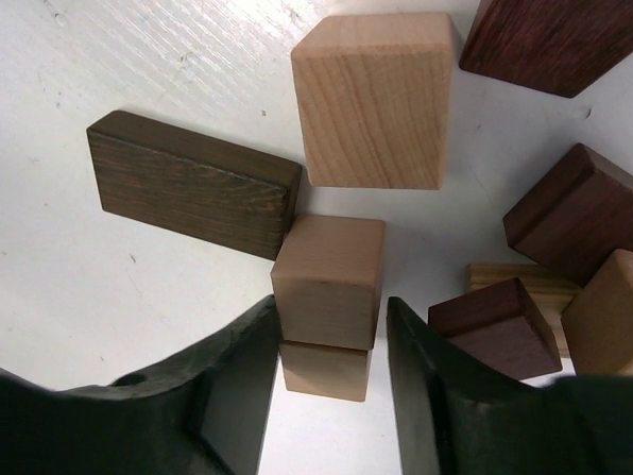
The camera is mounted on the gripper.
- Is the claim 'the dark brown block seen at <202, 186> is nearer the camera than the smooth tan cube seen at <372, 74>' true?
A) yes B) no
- B) no
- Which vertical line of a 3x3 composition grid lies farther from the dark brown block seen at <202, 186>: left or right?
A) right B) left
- A) right
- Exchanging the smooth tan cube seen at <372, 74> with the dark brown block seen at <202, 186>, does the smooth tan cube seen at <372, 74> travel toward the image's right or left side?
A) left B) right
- A) left
